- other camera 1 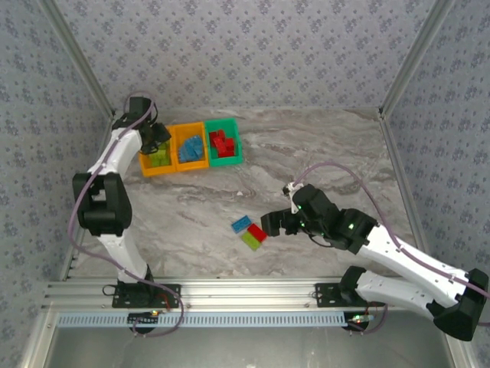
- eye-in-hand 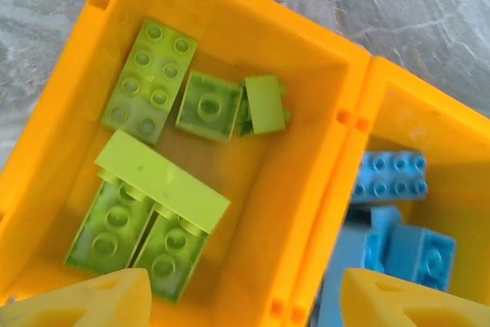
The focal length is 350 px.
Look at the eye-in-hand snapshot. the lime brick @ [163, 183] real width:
1.9 cm
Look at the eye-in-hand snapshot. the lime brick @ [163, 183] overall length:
6.4 cm
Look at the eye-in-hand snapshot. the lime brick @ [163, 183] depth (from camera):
16.8 cm
